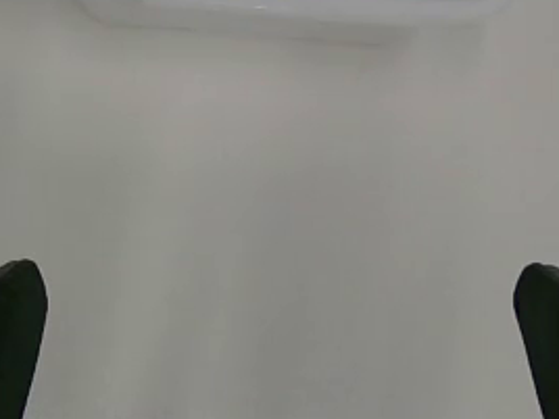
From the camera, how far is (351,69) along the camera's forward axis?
50.7 centimetres

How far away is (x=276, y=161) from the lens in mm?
477

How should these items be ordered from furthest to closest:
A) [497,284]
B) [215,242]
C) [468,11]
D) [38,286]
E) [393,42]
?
[393,42]
[497,284]
[215,242]
[468,11]
[38,286]

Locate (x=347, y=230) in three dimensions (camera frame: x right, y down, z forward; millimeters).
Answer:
(39, 12, 474)

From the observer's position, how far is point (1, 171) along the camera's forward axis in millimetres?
439

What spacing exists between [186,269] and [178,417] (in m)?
0.078

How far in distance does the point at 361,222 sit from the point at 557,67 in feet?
0.614

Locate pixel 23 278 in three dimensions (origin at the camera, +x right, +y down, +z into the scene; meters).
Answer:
(-0.043, 0.011, 0.138)

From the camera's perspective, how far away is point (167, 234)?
1.475 feet

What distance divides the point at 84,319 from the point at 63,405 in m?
0.044

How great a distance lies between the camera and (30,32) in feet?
1.527

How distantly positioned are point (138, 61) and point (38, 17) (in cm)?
6.2

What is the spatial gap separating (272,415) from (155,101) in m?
0.188

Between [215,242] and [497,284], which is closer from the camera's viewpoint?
[215,242]

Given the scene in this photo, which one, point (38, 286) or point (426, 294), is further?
point (426, 294)

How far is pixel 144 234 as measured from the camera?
447 millimetres

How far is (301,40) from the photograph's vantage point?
0.503m

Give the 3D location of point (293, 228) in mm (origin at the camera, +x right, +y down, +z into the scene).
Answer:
(8, 10, 467)

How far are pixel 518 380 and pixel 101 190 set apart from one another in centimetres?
26.1

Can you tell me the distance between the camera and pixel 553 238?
19.84 inches

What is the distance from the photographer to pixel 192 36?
1.601 feet

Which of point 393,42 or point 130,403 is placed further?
point 393,42

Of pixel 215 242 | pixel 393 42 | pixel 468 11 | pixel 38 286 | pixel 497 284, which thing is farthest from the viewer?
pixel 393 42
